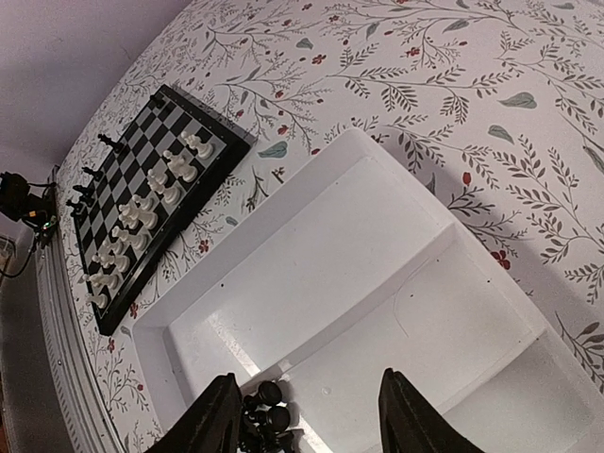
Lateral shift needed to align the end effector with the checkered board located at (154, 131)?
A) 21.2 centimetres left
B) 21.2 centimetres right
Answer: A
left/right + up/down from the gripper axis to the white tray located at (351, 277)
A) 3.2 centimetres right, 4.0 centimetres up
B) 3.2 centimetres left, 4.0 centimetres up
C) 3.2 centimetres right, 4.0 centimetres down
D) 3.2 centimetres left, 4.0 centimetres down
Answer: C
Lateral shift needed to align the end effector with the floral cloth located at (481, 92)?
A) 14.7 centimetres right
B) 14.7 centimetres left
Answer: A
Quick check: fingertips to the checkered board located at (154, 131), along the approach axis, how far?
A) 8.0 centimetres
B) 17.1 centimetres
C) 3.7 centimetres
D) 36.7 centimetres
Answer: D
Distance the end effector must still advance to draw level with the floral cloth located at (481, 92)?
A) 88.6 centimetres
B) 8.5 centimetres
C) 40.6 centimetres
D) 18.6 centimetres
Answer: D
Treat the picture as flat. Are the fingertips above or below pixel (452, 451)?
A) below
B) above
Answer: B
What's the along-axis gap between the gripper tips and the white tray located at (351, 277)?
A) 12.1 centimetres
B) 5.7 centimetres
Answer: A
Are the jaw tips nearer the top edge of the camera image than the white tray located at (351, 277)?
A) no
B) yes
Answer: A
